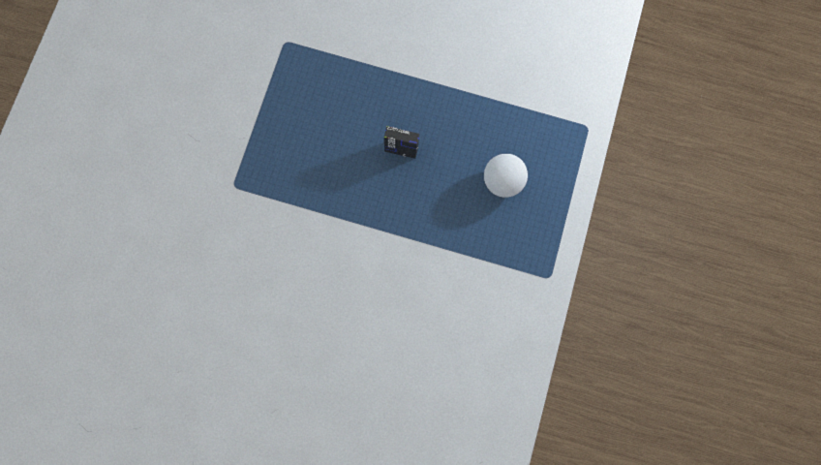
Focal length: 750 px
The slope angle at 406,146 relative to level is 89 degrees.
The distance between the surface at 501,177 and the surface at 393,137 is 14.8 centimeters.
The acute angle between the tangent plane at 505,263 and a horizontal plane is 2 degrees.
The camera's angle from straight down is 12 degrees.
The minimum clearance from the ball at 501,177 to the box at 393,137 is 9.3 centimeters.
